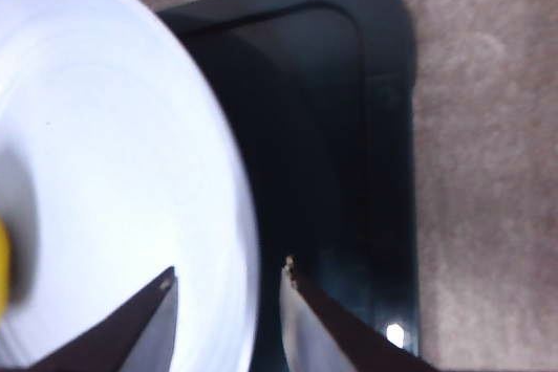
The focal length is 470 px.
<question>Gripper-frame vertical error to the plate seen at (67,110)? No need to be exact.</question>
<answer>Move the gripper 3 cm up.</answer>
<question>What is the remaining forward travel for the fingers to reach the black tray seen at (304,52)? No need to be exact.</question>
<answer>Looks like 4 cm.</answer>
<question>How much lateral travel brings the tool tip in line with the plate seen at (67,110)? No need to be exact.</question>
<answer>Roughly 7 cm to the left for the plate.</answer>
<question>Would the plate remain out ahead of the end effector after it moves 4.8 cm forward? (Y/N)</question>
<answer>Y</answer>
